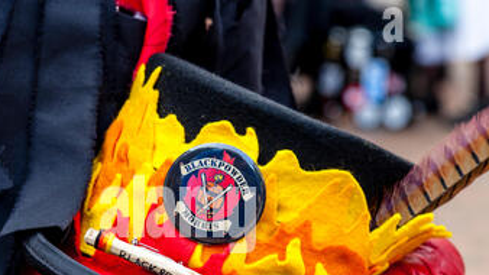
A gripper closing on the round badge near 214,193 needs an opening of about 5.7 centimeters.
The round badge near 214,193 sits 66.7 centimeters from the camera.
